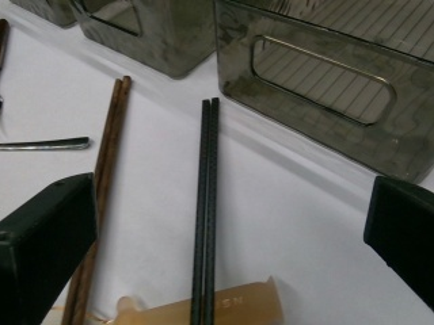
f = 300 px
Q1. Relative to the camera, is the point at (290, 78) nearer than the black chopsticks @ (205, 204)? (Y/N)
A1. N.

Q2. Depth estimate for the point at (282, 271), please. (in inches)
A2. The point at (282, 271) sits about 6.0 in away.

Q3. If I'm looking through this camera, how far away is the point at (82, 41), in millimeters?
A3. Maybe 309 mm.

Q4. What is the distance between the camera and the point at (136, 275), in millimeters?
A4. I'd say 158 mm.

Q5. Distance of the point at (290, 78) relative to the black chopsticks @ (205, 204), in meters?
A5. Around 0.131 m.

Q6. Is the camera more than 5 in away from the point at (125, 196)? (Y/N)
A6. Y.

